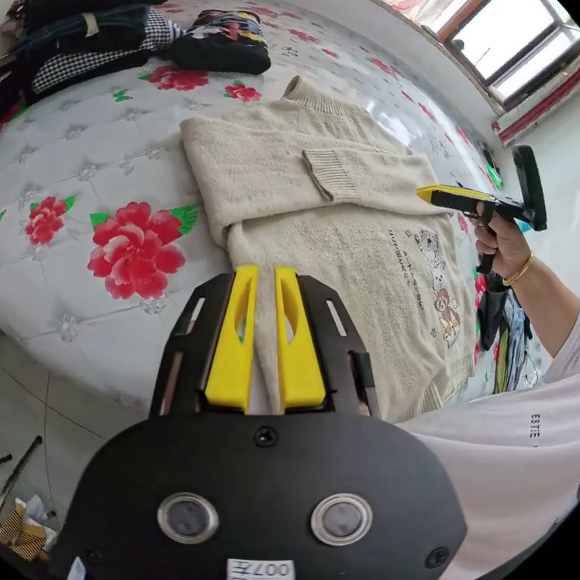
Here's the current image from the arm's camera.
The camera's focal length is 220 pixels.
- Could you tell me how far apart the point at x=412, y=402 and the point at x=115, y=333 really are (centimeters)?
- about 49.1 centimeters
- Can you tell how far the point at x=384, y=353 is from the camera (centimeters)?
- about 33.4 centimeters
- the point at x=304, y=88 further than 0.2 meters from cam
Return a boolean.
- true
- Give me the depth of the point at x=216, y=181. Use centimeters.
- about 24.1 centimeters
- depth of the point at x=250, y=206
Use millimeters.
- about 257 millimeters
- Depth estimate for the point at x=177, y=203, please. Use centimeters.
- about 25.9 centimeters
